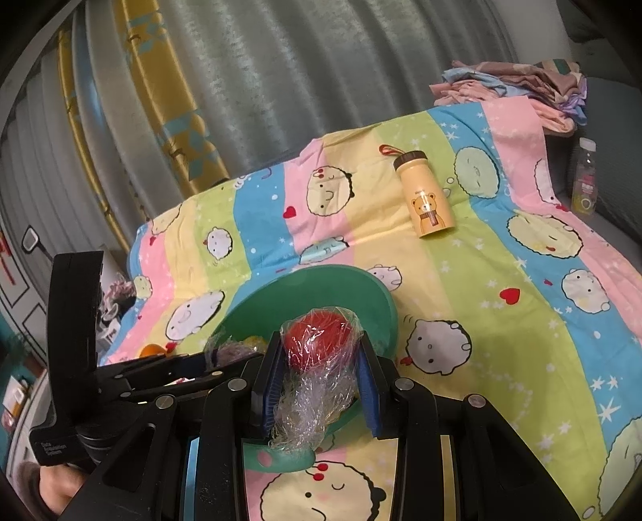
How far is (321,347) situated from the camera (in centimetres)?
9.9

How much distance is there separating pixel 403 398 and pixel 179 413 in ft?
0.244

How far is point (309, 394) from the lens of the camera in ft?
0.317

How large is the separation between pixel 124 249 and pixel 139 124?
665 mm

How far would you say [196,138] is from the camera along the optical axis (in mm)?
800

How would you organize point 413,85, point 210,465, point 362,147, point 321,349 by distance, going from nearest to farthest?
point 210,465 < point 321,349 < point 362,147 < point 413,85

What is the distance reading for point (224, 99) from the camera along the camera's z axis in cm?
69.9

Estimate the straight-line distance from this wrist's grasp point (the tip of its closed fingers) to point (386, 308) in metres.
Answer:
0.088

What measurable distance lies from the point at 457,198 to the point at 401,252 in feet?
0.558

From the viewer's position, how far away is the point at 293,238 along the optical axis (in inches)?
19.64

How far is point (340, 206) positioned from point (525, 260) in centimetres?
33.1

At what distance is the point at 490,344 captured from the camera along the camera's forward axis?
196mm

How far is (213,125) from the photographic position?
0.777 m

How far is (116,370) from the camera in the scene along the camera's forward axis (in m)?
0.129

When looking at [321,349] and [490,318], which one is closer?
[321,349]

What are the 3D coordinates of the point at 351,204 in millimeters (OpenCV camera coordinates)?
(60, -129, 443)

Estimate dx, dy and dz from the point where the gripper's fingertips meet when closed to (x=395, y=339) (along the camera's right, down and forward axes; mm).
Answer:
(53, 9, 35)

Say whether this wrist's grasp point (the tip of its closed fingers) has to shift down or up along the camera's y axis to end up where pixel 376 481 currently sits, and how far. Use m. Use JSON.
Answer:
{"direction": "down", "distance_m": 0.127}

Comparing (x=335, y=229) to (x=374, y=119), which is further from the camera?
(x=374, y=119)

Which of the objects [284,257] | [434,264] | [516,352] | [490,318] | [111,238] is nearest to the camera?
[516,352]

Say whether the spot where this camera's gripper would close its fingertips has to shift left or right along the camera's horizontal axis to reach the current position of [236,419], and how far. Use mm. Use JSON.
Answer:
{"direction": "left", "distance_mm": 27}

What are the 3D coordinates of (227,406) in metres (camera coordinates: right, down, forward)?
(-0.029, 0.041, 0.065)

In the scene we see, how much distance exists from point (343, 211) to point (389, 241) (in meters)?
0.101

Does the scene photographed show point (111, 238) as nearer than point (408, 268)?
No

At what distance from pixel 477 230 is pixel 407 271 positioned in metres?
0.155

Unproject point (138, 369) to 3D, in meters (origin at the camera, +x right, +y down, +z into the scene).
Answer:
(-0.133, 0.070, 0.136)

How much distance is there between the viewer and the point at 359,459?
0.162m
